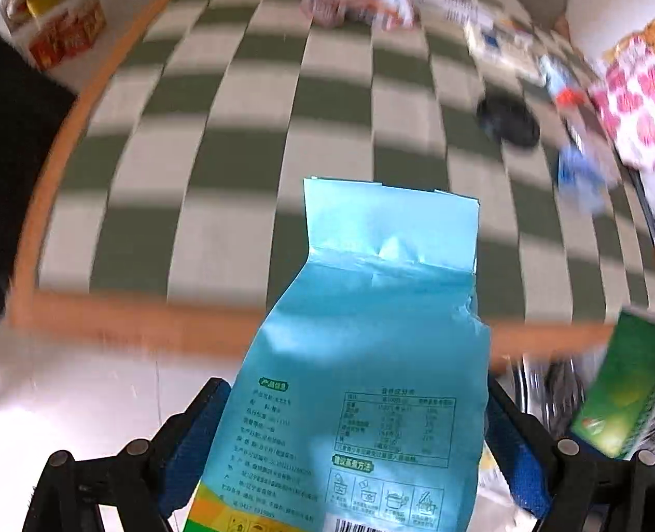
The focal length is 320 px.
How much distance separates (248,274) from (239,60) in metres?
0.240

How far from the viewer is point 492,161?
29.8 centimetres

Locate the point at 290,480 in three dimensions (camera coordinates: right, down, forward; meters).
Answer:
(-0.012, 0.060, 0.074)

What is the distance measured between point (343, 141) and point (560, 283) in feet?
0.878

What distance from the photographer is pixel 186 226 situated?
232mm

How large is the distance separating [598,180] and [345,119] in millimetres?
378

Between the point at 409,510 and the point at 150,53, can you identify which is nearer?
the point at 409,510

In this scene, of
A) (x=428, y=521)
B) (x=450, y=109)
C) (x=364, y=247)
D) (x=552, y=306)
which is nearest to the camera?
(x=428, y=521)

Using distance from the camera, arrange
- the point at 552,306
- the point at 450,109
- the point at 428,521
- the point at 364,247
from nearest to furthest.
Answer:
1. the point at 428,521
2. the point at 364,247
3. the point at 552,306
4. the point at 450,109

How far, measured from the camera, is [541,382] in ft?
1.790

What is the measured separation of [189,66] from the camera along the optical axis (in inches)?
10.89

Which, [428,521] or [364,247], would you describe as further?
[364,247]

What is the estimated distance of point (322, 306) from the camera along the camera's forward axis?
0.118m

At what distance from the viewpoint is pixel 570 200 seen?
0.310m

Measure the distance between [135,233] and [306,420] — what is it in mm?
217

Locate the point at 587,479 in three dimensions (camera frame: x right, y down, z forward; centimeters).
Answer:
(6.1, 4.9, 4.3)

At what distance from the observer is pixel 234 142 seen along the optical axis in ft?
0.845

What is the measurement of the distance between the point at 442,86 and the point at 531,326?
28.7cm

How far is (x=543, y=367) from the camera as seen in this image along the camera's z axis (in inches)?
21.82

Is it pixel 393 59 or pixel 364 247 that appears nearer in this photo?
pixel 364 247

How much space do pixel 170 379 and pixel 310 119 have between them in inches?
34.28

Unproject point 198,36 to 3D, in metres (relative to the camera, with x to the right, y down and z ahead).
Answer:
(-0.163, -0.283, 0.292)

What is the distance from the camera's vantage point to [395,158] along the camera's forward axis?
27.6 cm
